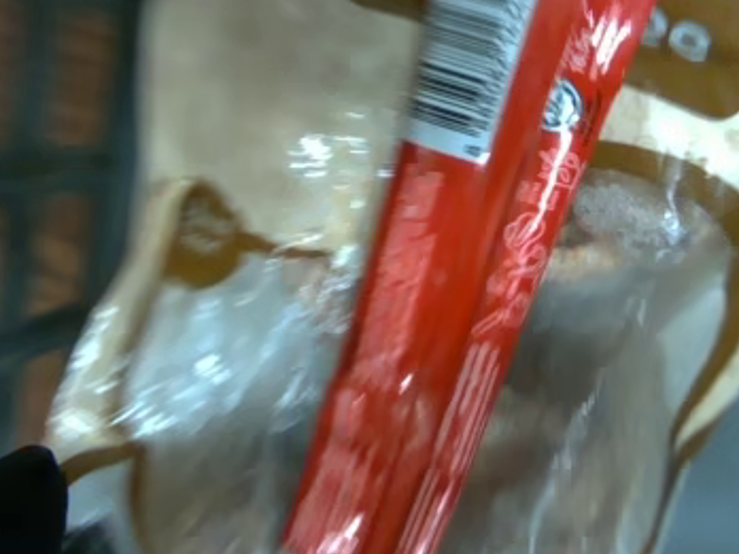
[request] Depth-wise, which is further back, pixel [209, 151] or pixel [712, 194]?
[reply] pixel [209, 151]
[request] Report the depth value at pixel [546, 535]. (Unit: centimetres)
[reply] approx. 13.3 centimetres
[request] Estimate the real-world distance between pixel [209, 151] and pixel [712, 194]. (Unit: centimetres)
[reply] approx. 9.2 centimetres
